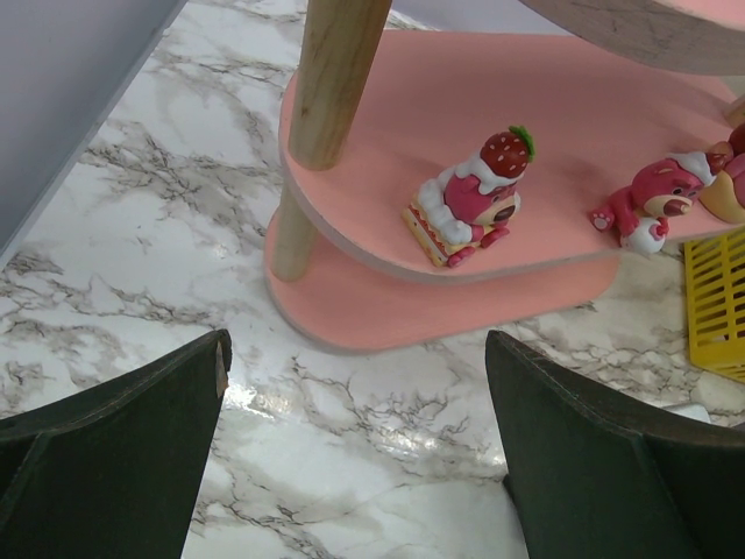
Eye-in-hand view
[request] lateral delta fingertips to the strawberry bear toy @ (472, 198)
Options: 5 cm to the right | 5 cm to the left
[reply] 5 cm to the right
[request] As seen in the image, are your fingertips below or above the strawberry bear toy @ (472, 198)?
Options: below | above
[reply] below
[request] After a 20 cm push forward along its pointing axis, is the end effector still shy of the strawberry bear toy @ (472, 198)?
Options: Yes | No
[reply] No
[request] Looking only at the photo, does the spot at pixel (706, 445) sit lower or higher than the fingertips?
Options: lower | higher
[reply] lower
